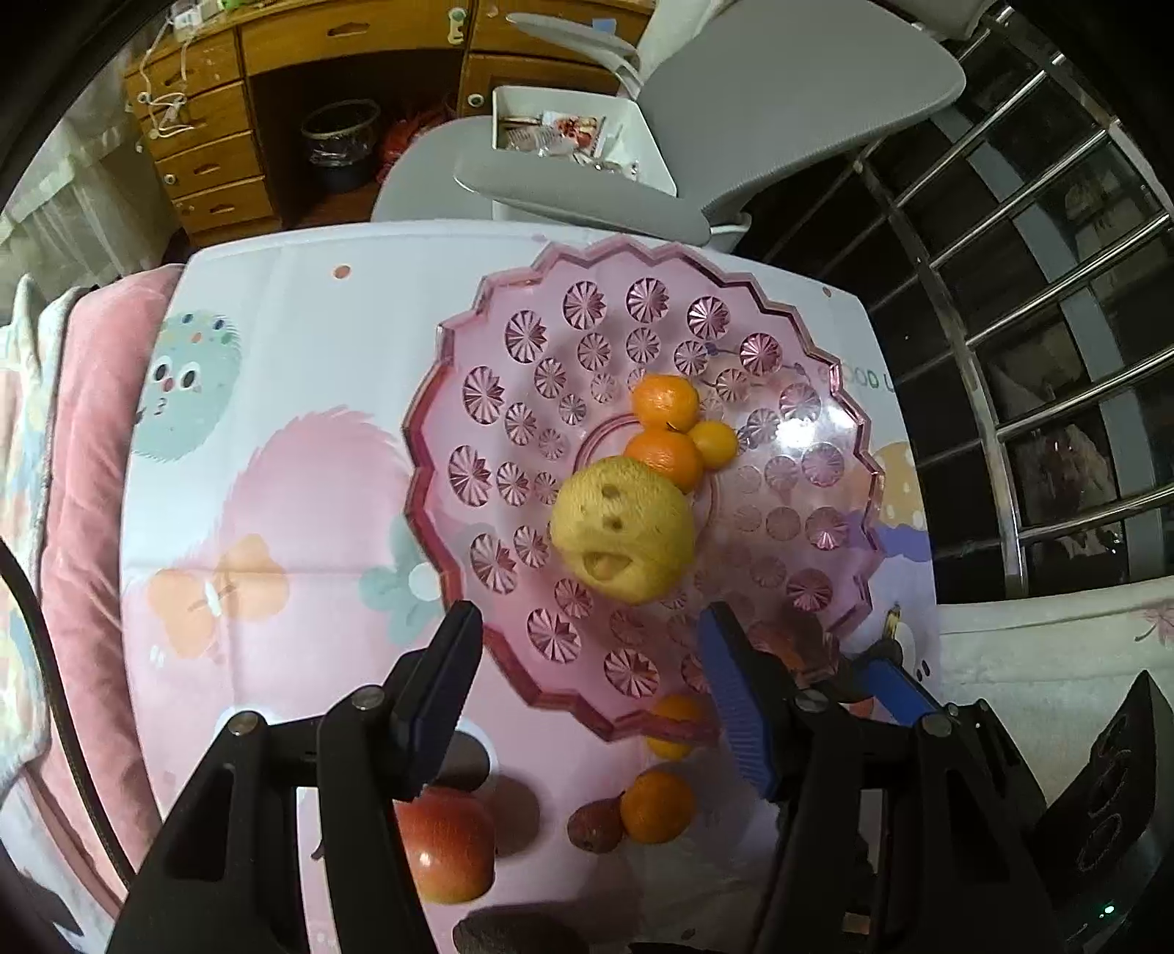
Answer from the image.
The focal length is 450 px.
Which horizontal direction does the pear take toward the apple in this image, right or left?

left

Which is it for the apple to reach the tray @ (514, 353): farther from the camera, or closer to it?

farther

From what you can see on screen, is the tray @ (514, 353) up or down from the pear?

up

With fingers that open to 10 centimeters, is the pear too wide for the gripper to close around it? Return a boolean.

false

Assuming the apple stays put, should the tray @ (514, 353) be carried down or up in the picture to reach it?

down

